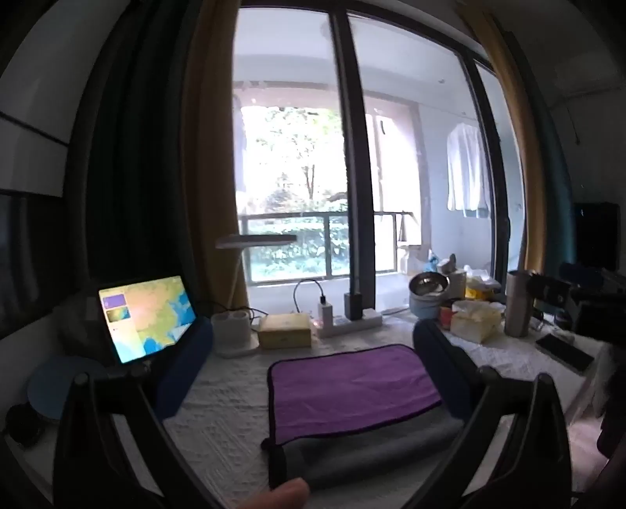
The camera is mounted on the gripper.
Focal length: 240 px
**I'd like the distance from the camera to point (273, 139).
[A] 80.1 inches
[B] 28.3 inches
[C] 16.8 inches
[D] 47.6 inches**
B

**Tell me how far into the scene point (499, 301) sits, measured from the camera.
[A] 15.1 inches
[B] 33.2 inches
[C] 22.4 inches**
C

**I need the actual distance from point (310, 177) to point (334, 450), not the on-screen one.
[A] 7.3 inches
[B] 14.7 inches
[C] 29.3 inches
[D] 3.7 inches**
C

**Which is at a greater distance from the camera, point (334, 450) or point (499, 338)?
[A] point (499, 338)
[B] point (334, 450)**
A

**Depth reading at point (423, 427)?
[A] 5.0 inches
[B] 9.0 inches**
B

